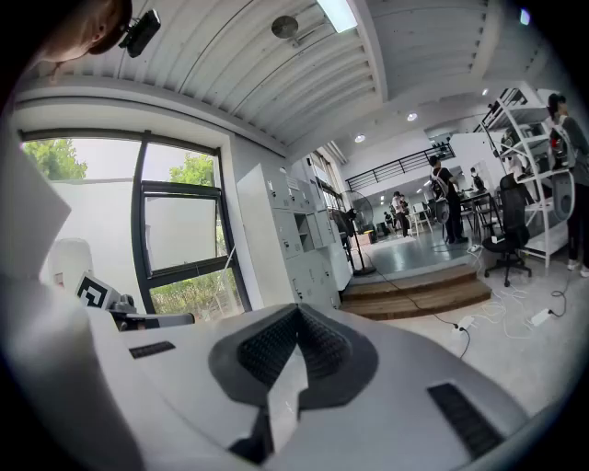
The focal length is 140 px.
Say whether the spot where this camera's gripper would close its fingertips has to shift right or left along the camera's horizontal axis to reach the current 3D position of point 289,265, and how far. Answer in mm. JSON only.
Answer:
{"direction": "left", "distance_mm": 61}

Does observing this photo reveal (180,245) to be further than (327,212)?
No

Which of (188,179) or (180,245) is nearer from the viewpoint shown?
(180,245)

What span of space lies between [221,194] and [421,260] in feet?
9.884

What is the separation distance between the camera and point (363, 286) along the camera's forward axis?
1883mm

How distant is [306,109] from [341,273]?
8.107ft

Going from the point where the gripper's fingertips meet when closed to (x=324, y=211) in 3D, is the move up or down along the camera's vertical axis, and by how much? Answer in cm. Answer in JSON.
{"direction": "up", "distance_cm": 32.8}

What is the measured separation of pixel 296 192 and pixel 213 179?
1088 millimetres

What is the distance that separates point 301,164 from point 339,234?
189.8cm

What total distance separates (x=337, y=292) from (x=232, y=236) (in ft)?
4.946

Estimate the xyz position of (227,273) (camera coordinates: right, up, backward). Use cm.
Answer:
(-79.3, -44.0, -145.4)

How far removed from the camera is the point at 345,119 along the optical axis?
5.702ft

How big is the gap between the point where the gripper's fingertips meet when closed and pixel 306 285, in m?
1.238

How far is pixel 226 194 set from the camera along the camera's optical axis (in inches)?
59.98

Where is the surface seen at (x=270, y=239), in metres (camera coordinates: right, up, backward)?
(-0.234, -0.039, -1.168)

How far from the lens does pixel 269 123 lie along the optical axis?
69.58 inches

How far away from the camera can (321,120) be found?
76.12 inches

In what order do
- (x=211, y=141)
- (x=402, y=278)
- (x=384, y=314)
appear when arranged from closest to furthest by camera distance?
1. (x=384, y=314)
2. (x=211, y=141)
3. (x=402, y=278)

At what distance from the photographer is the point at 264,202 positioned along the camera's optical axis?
1.169 meters

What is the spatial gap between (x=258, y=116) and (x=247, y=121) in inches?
7.10

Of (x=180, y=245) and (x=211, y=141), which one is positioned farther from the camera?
(x=211, y=141)

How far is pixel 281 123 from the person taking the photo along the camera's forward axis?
6.000ft

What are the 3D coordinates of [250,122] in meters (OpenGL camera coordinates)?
(-0.684, 1.645, -1.653)

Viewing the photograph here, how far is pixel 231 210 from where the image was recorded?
58.53 inches

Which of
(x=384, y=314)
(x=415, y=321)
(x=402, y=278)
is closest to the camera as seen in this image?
(x=415, y=321)

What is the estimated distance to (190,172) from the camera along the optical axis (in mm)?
1309

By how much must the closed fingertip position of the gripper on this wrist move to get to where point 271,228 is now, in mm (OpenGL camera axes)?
(-206, 107, -1035)
